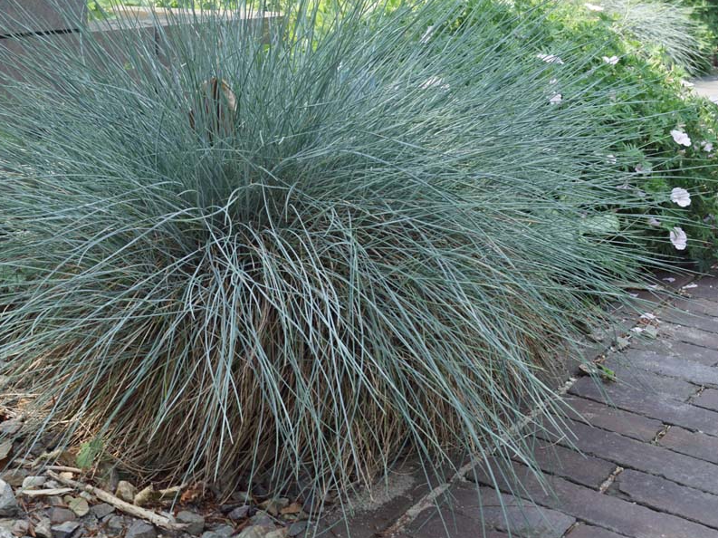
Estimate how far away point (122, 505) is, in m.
2.332
